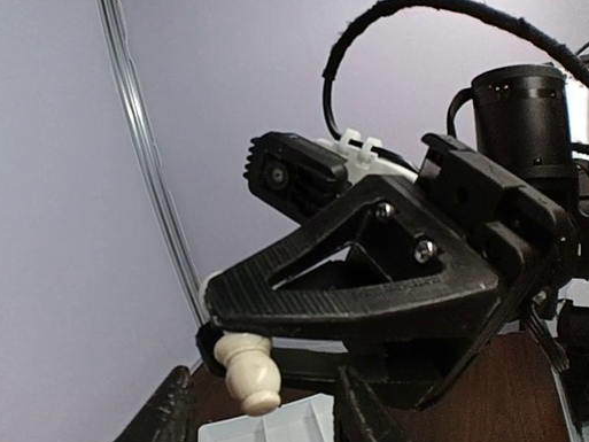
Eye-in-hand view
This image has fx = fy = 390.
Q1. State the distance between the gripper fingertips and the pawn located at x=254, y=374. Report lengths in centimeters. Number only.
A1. 1.5

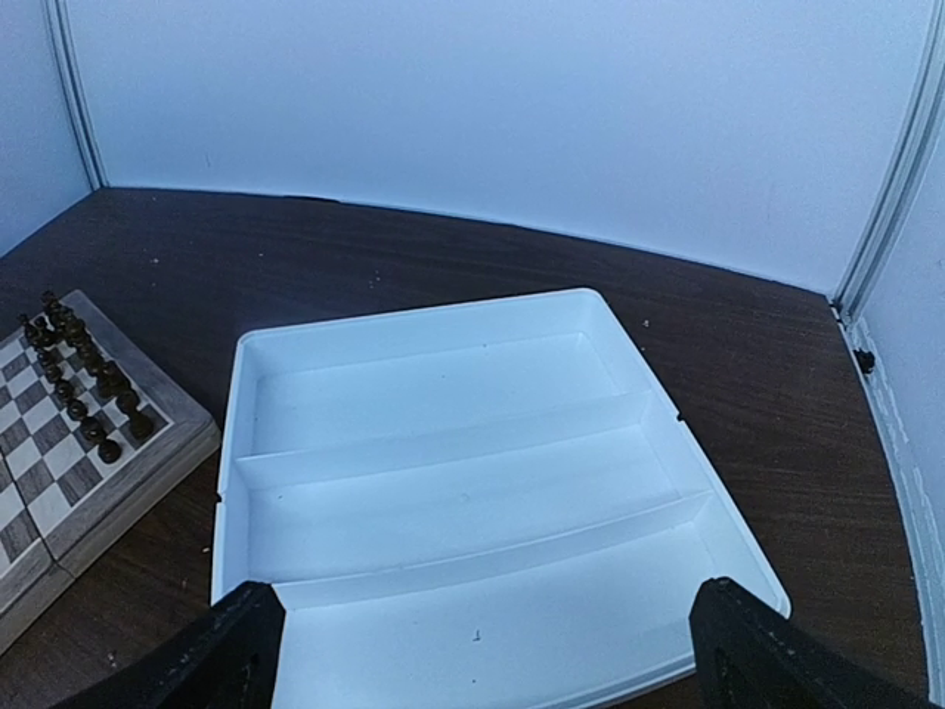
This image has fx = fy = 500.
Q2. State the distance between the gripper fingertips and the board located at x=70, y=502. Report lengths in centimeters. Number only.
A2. 29.4

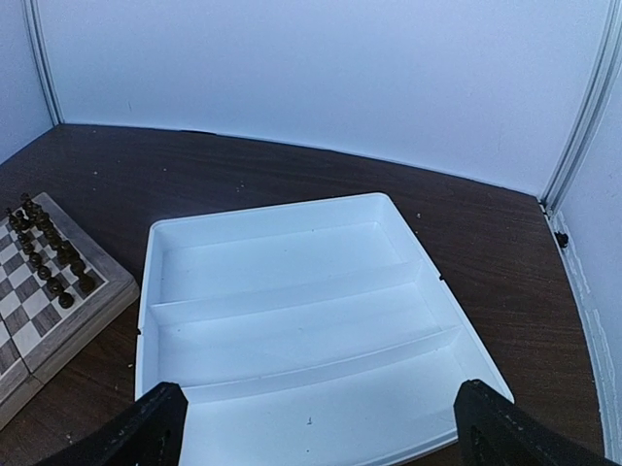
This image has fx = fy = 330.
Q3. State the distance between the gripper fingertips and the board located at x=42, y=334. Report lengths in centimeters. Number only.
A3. 29.3

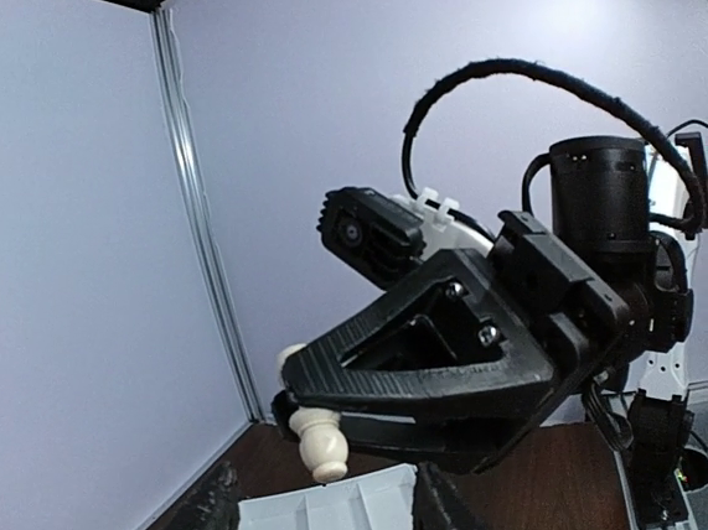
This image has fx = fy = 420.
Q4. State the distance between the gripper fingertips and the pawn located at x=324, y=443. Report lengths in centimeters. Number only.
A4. 1.4

